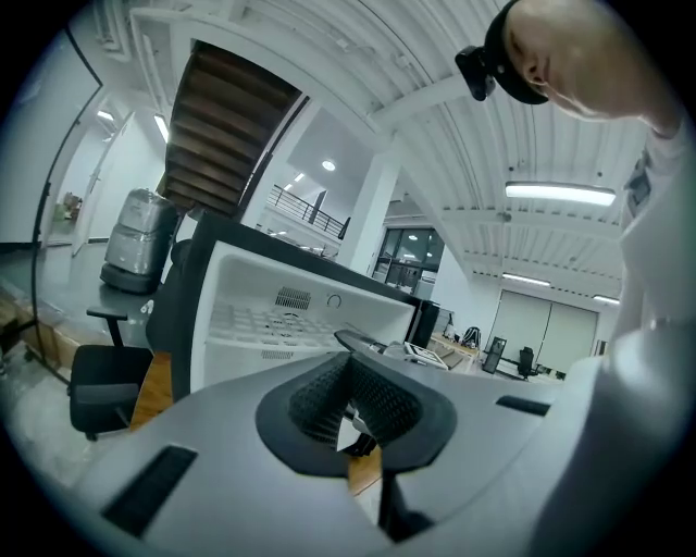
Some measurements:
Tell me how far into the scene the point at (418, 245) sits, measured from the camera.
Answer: 19.6 feet.
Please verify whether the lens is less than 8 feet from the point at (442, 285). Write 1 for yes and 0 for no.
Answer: 0
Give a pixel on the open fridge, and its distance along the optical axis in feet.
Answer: (278, 316), 1.1 feet
